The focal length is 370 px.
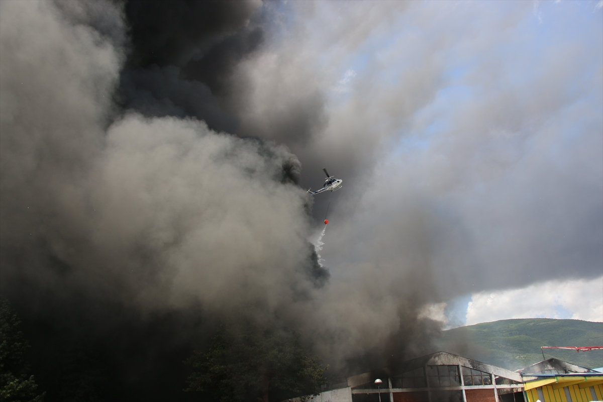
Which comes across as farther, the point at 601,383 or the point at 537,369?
the point at 537,369

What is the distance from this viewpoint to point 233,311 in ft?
124

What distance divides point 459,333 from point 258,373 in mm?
31254

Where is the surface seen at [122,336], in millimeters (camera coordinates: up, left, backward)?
(-15106, 19983, -41406)

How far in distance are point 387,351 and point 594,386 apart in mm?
20509

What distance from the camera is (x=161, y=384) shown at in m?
43.5

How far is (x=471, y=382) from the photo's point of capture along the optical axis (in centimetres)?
3788

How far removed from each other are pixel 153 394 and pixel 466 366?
3530 cm

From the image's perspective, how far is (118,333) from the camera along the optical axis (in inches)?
1620

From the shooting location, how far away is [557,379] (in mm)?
34688

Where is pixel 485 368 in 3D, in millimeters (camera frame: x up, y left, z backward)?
(-17240, -18946, -38188)

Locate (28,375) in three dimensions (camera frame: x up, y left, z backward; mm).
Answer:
(-15127, 23659, -32156)

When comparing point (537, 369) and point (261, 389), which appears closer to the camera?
point (261, 389)

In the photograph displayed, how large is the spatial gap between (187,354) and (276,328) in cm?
1248

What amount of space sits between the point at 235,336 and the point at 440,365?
70.6 feet

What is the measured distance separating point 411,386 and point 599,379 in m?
17.4

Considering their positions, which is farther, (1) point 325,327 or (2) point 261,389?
(1) point 325,327

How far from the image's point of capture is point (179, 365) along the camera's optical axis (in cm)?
4334

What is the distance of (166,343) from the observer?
42219mm

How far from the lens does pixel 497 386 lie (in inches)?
1483

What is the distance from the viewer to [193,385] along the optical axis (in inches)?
1321
